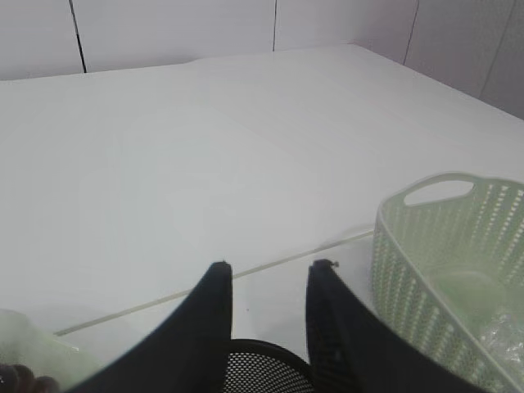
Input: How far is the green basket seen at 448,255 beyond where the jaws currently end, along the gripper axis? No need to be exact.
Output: 213 mm.
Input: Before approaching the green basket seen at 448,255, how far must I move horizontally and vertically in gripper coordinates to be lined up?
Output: 161 mm right; 116 mm down.
